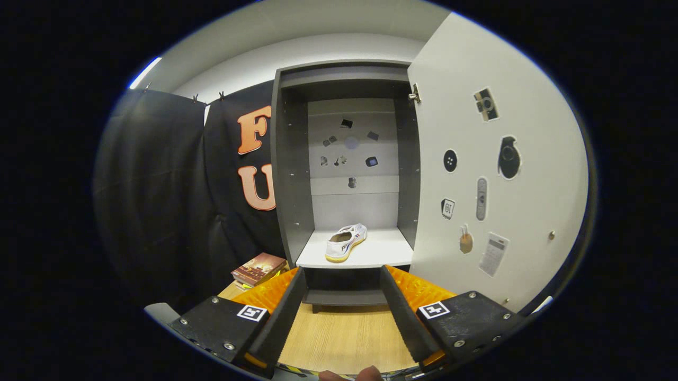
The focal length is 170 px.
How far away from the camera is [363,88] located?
0.465 meters

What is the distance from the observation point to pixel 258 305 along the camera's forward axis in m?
0.078

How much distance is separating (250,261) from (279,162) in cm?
73.9

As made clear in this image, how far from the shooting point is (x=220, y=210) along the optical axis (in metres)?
1.077

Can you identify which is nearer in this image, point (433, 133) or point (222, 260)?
point (433, 133)

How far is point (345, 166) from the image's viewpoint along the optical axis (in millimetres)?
685

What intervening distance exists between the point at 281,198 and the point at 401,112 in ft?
1.714

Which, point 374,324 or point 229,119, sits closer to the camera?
point 374,324

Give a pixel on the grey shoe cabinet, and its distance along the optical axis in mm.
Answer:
[289, 174], 495 mm

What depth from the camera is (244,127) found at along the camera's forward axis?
3.076 ft

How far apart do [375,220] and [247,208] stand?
87.4 centimetres

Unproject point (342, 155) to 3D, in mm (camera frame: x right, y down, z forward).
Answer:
(-4, -190, 674)

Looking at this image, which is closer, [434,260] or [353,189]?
[434,260]

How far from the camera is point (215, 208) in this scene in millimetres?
1073

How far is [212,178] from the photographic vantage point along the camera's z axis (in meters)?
1.025

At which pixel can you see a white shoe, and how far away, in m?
[345,242], 0.507 m

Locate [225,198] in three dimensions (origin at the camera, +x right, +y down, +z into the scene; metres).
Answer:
(-0.865, 0.006, 1.071)

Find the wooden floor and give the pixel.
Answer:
[339, 338]

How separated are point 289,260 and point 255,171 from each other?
763 millimetres

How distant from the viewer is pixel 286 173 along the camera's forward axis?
477 millimetres
